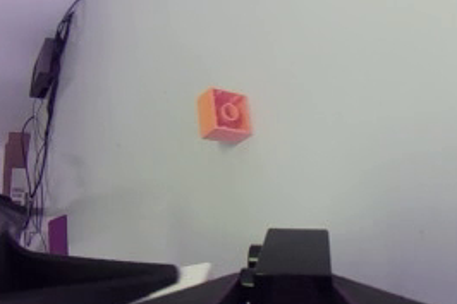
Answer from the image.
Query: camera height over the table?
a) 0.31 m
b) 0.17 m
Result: b)
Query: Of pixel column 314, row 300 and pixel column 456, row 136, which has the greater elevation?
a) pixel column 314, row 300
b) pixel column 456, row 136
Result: a)
